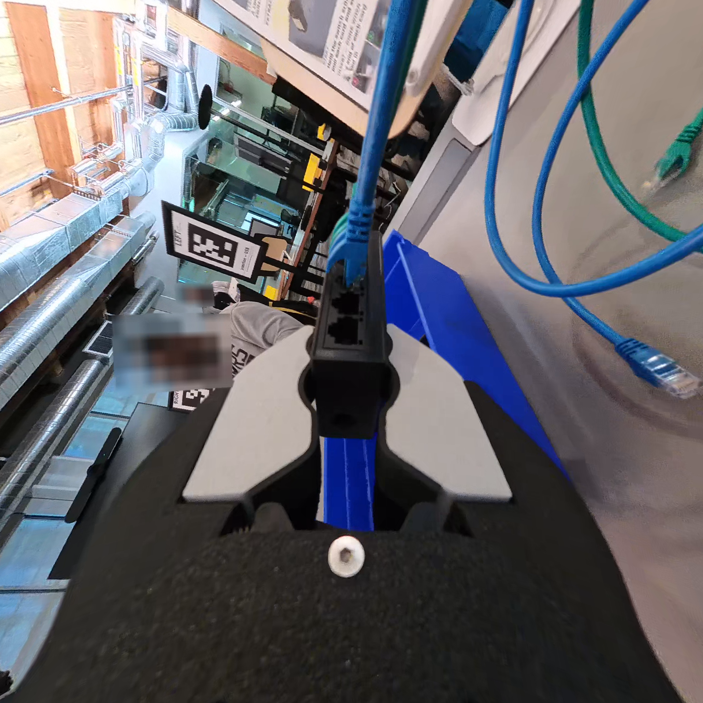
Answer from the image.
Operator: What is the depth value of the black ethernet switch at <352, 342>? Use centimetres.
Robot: 9.9
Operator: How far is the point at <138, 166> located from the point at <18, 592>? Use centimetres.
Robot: 529.0
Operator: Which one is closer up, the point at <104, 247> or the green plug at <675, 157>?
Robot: green plug at <675, 157>
